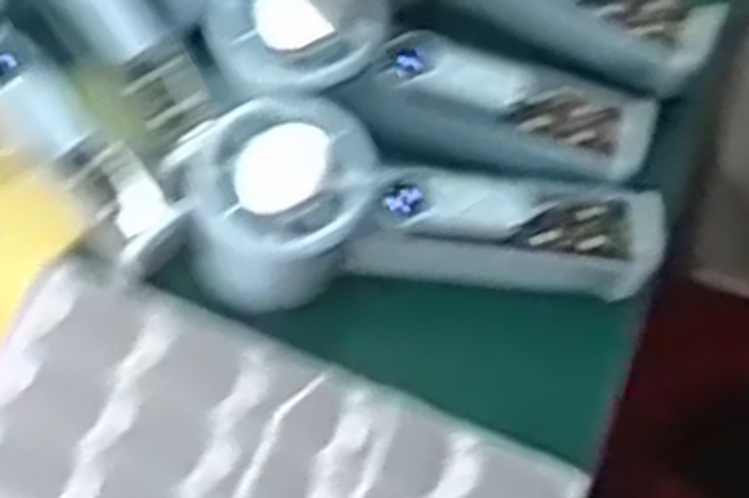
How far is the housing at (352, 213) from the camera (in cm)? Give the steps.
Edges: (181, 219), (659, 197)
Physical size ≈ 16.6 cm
Apparent size = √((659 - 181)² + (219 - 197)²) = 479 px
Focal length ≈ 1340 px
Distance = focal length × physical size / apparent size = 1340 × 16.6 / 479 = 46.4 cm
